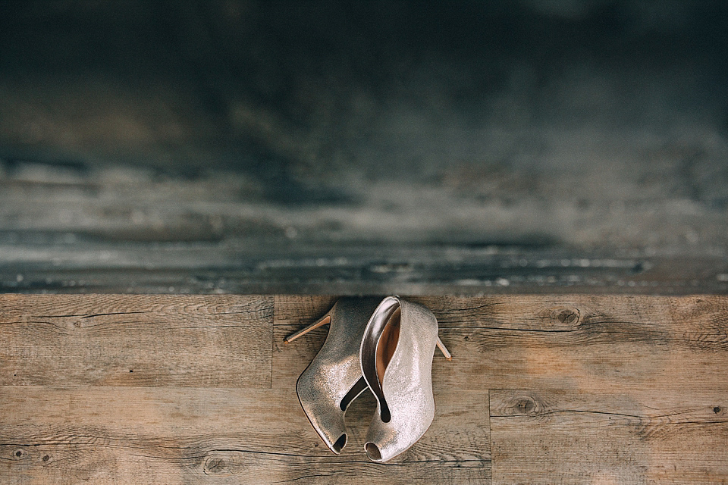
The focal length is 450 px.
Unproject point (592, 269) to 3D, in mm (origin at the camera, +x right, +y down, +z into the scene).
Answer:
(162, 19, 318)

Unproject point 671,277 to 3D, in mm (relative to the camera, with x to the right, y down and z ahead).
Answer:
(227, 26, 330)

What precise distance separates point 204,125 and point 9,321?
3.09ft

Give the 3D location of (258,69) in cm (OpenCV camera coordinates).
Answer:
(-5, -8, 21)

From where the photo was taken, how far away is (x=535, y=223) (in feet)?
0.86

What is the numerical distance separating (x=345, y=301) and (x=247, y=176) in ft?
1.90

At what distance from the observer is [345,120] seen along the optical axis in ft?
0.73

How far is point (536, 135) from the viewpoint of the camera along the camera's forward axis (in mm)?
224

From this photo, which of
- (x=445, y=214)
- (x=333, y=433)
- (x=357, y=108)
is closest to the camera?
(x=357, y=108)

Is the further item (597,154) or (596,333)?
(596,333)

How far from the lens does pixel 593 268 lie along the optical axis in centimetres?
32

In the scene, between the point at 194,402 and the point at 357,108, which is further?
the point at 194,402

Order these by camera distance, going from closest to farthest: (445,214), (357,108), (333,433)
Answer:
(357,108), (445,214), (333,433)

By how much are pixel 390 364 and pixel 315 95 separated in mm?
556

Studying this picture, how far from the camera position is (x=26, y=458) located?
89 cm

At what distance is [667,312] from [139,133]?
0.97 meters

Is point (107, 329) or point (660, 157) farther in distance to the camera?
point (107, 329)

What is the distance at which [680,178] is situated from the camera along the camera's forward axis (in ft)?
0.77

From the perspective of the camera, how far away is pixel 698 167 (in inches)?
9.1

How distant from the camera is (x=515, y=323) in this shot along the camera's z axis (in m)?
0.88

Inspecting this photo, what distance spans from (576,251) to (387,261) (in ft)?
0.41

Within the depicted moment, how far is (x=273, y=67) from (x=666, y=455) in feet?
3.39

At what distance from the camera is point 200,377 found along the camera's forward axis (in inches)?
34.8
